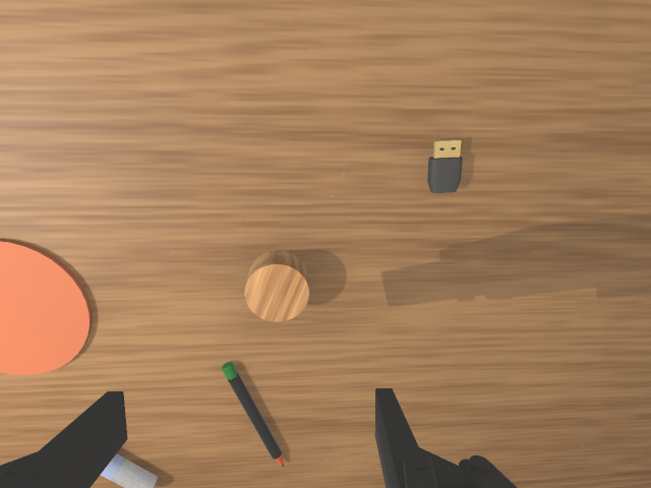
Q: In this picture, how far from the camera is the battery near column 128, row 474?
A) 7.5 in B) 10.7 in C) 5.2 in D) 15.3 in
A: B
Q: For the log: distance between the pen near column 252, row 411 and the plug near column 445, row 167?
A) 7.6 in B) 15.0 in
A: A
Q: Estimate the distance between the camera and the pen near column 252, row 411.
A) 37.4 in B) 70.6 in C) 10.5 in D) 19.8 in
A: C
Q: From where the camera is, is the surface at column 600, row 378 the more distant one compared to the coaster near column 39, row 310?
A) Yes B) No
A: A
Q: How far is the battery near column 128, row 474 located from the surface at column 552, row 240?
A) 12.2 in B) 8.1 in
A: A
